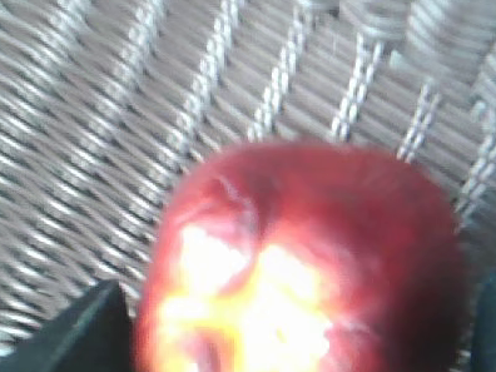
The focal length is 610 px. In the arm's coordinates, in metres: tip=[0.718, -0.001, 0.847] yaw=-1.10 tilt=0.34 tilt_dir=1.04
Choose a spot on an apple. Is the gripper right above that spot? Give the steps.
Apple: pixel (338, 317)
Where the gripper would land: (306, 329)
Offset right in the image ≈ 0.009 m
Offset up in the image ≈ 0.012 m
Image right, in the arm's axes = (cos(yaw), sin(yaw)) = (cos(-1.10), sin(-1.10)) = (0.454, -0.891)
Image up, in the arm's axes = (-sin(yaw), cos(yaw)) = (0.891, 0.454)
Move = offset right × image right + offset up × image up = 0.009 × (0.454, -0.891) + 0.012 × (0.891, 0.454) = (0.015, -0.003) m
New position = tip + move = (0.718, -0.001) + (0.015, -0.003) = (0.733, -0.004) m
Length of the move = √(0.015² + (-0.003)²) = 0.015 m
Lined up (within 0.02 m)? 0.015 < 0.02, so yes
